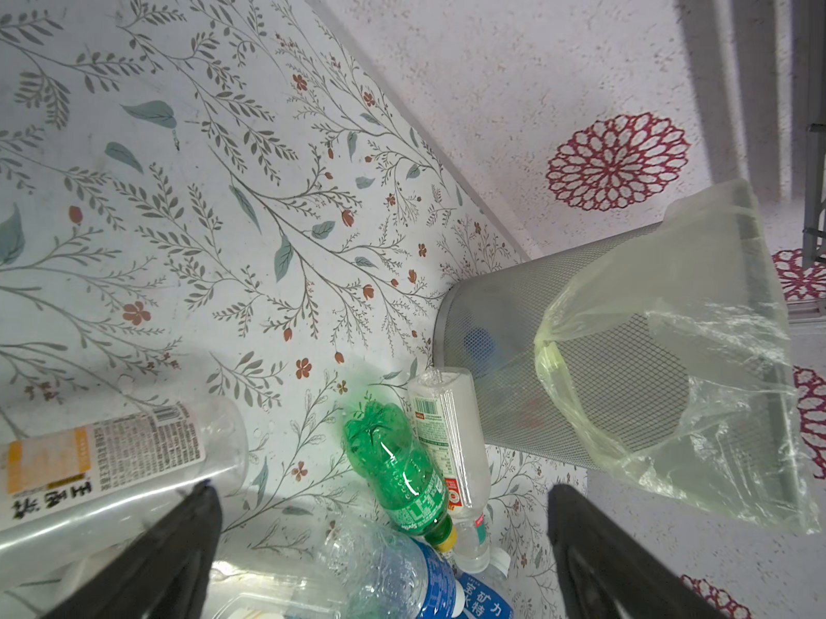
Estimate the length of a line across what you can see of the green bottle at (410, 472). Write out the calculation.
True size ≈ 5.5 cm
Opposite edges: (375, 494), (431, 460)
Size in the image = √((431 − 375)² + (494 − 460)²) = 66 px
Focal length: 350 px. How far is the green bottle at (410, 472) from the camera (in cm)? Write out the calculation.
Depth = focal length × true size ÷ size in the image = 350 × 5.5 ÷ 66 = 29.2 cm
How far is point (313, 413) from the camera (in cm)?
30.5
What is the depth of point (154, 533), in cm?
7.3
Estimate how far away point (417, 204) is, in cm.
44.1
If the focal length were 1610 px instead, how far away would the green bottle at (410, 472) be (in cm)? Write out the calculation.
Depth = focal length × true size ÷ size in the image = 1610 × 5.5 ÷ 66 = 134.2 cm
